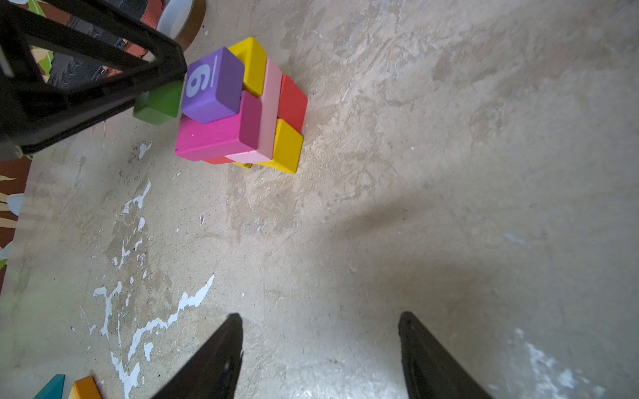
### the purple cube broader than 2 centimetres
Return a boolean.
True

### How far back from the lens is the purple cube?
Depth: 11.3 centimetres.

